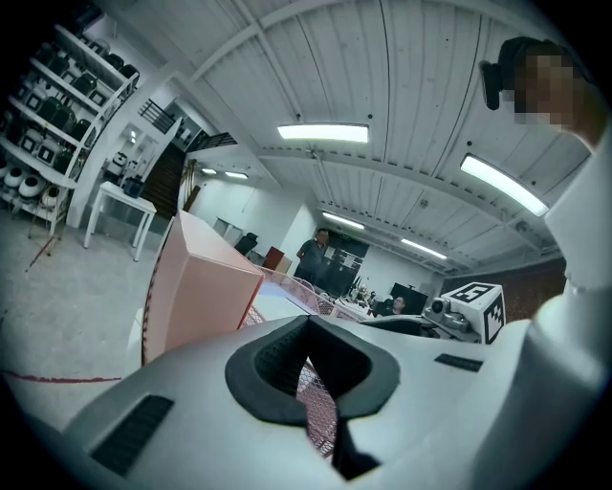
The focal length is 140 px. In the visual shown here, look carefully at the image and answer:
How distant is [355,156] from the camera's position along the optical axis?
79.45 inches

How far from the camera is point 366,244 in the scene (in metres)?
4.569

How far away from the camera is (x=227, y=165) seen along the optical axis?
4.060 m

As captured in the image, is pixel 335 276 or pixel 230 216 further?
pixel 335 276

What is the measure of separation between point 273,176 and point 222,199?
2.147 m

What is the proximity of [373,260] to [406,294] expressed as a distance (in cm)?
161.6

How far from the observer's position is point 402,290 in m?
4.113

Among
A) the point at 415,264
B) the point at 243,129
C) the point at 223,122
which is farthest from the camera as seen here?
the point at 415,264

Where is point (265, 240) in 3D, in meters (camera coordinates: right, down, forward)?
(-1.059, -0.100, 3.604)

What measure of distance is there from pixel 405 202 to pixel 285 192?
114.51 inches

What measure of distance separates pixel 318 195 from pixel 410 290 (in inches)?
166.24

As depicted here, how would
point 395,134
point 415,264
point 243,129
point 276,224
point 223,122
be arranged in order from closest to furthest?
point 395,134, point 223,122, point 243,129, point 276,224, point 415,264

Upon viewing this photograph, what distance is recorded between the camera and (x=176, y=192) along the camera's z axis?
3768mm

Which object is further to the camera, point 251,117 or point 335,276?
point 335,276

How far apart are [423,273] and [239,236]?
18.908 ft

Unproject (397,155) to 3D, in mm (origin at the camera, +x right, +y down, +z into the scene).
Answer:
(1237, -1220, 1600)

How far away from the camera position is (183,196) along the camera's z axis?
3.787 meters

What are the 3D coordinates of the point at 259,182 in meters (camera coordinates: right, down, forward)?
(-1.449, -1.917, 4.117)

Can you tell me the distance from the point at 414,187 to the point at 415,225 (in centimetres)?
132.9

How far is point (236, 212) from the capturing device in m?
4.069

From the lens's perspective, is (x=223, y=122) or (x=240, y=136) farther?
(x=240, y=136)

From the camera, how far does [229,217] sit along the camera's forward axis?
161.69 inches

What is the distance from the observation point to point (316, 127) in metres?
1.367
